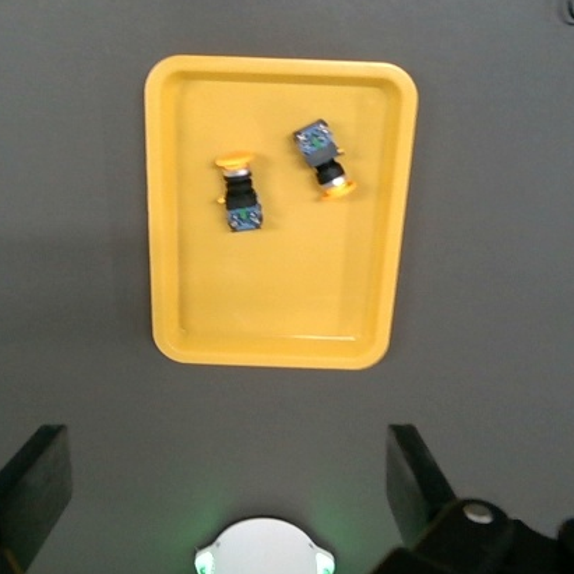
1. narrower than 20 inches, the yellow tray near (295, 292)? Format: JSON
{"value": true}
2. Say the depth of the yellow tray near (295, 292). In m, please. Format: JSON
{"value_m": 0.63}
